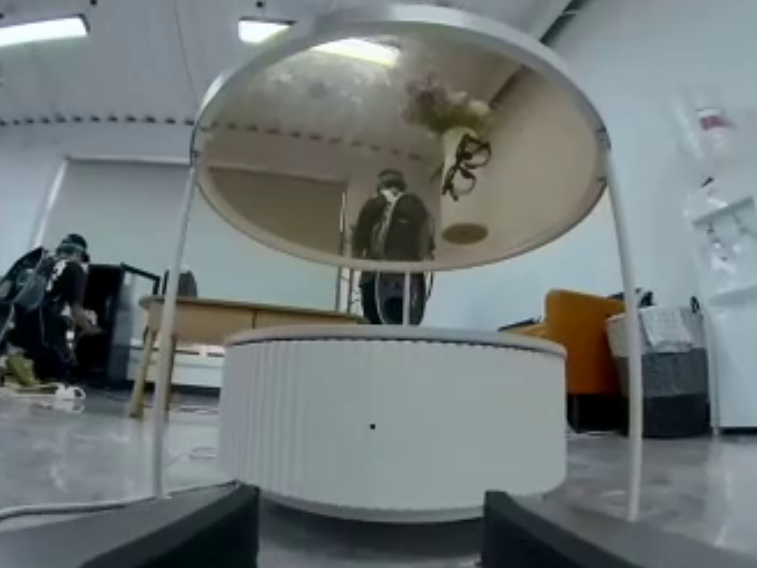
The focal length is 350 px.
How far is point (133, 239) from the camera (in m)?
3.355
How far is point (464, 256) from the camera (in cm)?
73.0
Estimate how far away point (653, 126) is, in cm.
135.1
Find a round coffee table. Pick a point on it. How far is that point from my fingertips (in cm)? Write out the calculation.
Where the fingertips would meet: at (348, 488), depth ≈ 10.7 cm
Round coffee table: at (392, 416), depth ≈ 26.9 cm
Ahead = object depth − fingertip depth = 26.9 − 10.7 = 16.2 cm
Right of the fingertips ≈ 2.4 cm
Down from the fingertips ≈ 1.9 cm
Straight-line distance = √(ahead² + right² + down²) = √(16.2² + 2.4² + 1.9²) = 16.5 cm
